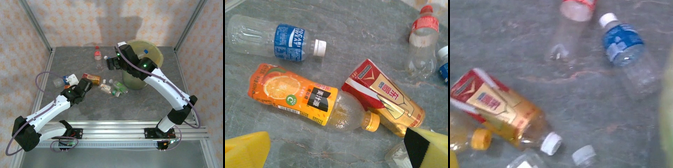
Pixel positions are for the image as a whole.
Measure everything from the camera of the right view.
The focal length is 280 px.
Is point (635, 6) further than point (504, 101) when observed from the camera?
Yes

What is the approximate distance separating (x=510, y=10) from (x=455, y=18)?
11.4cm

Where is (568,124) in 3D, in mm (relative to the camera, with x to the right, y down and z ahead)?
(13, 66, 460)

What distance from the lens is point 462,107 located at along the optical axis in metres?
0.434

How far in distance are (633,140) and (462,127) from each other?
25.9 cm

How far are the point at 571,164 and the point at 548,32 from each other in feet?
0.822

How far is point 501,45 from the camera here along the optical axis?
1.773 ft

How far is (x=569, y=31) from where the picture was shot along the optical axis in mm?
488

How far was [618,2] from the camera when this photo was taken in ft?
1.802

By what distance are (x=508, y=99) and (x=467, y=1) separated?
0.286m

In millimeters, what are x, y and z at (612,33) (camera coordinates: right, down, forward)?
(86, -84, 451)

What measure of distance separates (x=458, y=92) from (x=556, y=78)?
160mm

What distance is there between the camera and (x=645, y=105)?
455 mm

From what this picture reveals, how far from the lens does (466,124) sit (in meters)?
0.438

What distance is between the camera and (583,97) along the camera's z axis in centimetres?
47.7

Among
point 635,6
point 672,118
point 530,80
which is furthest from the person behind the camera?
point 635,6

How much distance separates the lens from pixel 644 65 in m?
0.418

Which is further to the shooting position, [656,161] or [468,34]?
[468,34]

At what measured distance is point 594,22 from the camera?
535 millimetres

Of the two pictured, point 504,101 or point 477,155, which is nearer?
point 504,101

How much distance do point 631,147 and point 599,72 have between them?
0.140m

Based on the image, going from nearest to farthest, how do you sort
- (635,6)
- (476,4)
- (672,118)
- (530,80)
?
(672,118) → (530,80) → (635,6) → (476,4)

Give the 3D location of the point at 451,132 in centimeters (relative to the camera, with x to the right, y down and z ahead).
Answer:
(-15.8, 6.8, 42.5)
